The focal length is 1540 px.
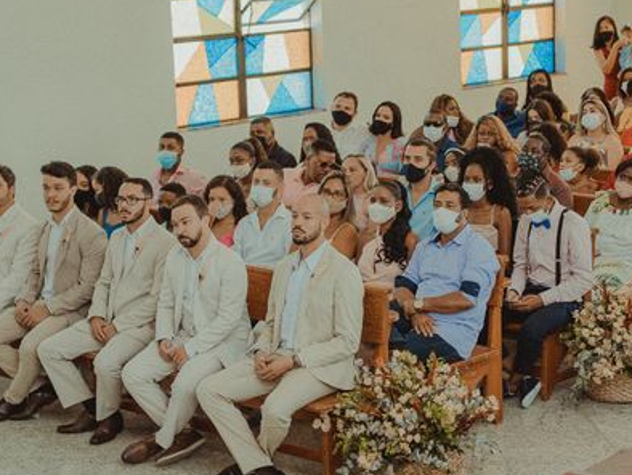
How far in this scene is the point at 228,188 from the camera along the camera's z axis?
8405mm

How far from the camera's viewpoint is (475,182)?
843 centimetres

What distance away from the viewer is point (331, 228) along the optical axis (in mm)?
8396

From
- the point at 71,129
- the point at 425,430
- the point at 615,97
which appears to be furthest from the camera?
the point at 615,97

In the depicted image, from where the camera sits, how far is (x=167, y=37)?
1215 cm

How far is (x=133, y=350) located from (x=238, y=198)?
1149 millimetres

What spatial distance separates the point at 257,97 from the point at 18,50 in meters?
2.60

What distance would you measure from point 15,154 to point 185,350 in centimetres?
420

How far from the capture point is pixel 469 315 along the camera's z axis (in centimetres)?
755

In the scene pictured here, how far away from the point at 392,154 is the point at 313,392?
4.52m

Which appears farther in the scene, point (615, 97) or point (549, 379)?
point (615, 97)

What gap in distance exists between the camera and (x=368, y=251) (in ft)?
27.2

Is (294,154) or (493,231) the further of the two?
(294,154)

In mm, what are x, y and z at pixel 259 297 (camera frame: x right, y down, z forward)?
(-285, 302, 7754)

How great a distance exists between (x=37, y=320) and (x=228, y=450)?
150 cm

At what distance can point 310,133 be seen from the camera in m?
10.7

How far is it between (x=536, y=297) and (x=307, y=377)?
1742mm

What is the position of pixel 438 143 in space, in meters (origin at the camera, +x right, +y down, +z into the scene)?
(0.86, -0.66, 10.84)

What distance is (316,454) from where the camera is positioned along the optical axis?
7063 mm

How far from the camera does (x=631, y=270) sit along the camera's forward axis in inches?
341

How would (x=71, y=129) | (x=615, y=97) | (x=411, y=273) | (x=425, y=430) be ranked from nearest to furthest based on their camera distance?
(x=425, y=430)
(x=411, y=273)
(x=71, y=129)
(x=615, y=97)

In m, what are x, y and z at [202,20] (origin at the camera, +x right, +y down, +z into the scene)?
(-0.93, -1.78, 12.74)
